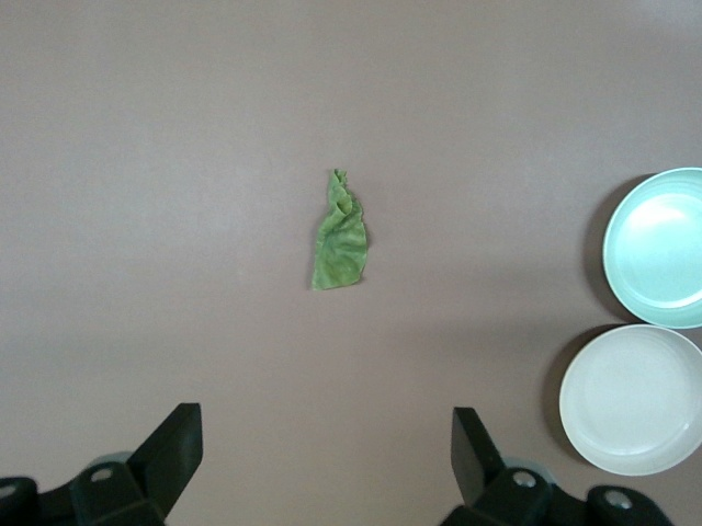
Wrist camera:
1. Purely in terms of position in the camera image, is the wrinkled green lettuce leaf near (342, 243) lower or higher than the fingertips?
higher
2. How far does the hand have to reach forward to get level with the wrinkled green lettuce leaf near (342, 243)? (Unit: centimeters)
about 37.5 centimeters
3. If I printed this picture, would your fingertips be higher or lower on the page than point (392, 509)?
higher
